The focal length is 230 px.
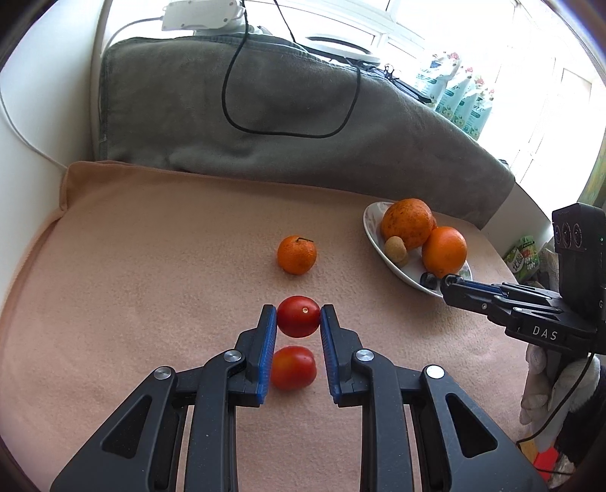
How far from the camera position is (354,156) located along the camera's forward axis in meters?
0.280

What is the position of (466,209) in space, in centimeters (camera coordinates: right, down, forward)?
(38.3, -9.6, 42.4)

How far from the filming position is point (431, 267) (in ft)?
0.850

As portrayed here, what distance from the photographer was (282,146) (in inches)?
10.58

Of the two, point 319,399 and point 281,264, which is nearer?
point 319,399

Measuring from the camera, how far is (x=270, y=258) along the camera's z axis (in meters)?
0.227

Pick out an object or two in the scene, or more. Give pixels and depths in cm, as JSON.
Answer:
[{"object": "grey folded blanket", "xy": [264, 114], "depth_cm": 23.7}, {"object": "peach cloth", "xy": [151, 246], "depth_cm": 19.1}, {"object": "red cherry tomato", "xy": [298, 316], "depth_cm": 11.8}]

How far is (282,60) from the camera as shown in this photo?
7.42 inches

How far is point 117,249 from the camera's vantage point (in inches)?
6.88

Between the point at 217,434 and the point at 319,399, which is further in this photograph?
the point at 319,399

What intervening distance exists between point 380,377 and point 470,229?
54.1 centimetres

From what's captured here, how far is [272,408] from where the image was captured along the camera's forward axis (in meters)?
0.128

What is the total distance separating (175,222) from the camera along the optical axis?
222 mm

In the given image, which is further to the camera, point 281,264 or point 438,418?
point 281,264

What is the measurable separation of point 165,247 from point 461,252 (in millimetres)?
335

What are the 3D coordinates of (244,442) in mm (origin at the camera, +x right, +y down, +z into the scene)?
(-34, 119, 105)

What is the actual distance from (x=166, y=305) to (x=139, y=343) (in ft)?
0.128

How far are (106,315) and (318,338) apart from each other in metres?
0.174
